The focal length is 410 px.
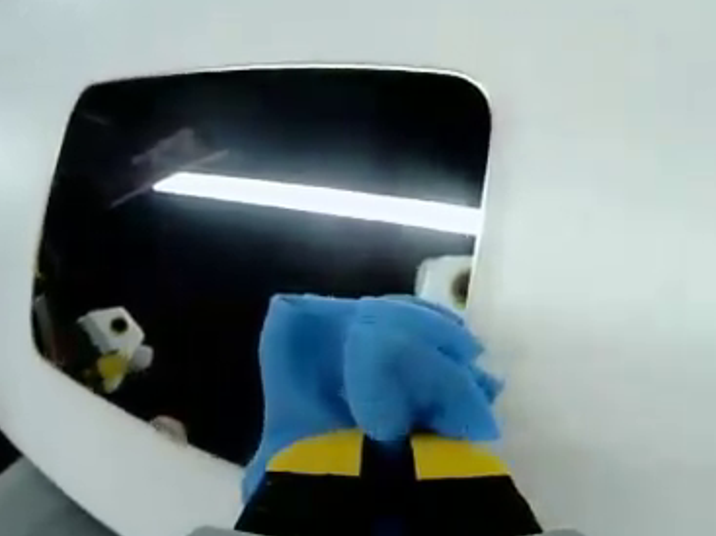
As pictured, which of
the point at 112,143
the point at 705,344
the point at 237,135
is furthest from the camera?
the point at 112,143

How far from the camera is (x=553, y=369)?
12.4 cm

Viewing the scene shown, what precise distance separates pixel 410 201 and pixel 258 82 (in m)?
0.082

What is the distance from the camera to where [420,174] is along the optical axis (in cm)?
13.5

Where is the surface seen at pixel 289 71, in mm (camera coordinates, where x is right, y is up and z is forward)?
(-28, 79, 151)

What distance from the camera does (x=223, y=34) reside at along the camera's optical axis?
0.545 feet

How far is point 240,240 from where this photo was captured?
15.1cm

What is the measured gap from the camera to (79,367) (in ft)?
0.571

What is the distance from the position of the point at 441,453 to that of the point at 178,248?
0.416 ft

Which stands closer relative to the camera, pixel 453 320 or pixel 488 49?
pixel 453 320

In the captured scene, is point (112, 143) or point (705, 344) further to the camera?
point (112, 143)

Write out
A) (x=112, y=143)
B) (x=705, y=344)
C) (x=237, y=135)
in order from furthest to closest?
1. (x=112, y=143)
2. (x=237, y=135)
3. (x=705, y=344)

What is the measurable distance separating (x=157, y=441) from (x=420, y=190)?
15.9 cm

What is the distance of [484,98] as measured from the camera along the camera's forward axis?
0.130m

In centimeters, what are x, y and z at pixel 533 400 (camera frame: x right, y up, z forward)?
(5.9, -4.6, 12.5)

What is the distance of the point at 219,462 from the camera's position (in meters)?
0.154

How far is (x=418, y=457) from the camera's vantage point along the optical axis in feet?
0.301

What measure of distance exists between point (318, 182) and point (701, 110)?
0.156m

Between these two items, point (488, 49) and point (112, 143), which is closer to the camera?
point (488, 49)

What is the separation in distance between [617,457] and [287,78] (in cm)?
19.2

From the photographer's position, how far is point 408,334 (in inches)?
4.23

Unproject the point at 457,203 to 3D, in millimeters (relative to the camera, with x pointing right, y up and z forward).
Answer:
(33, 21, 131)

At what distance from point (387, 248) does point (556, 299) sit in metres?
0.060
